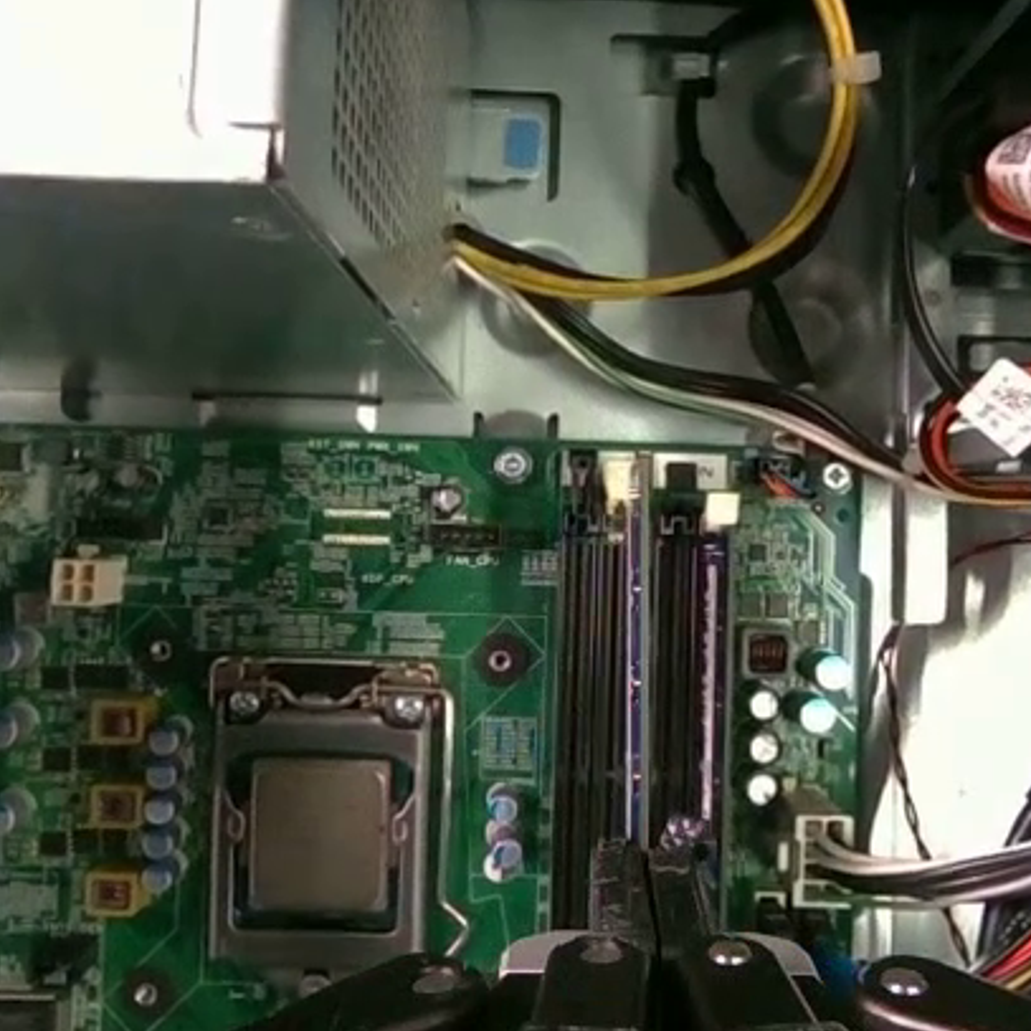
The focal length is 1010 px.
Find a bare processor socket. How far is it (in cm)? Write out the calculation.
Pixel: (322, 844)
Edge pixels: (317, 921), (321, 757)
Apparent span = √((321 − 317)² + (921 − 757)²) = 164 px
Physical span ≈ 3.5 cm
Depth = focal length × physical span / apparent span = 1010 × 3.5 / 164 = 21.6 cm
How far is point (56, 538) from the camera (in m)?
0.222
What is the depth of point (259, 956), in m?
0.214
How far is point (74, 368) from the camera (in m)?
0.198
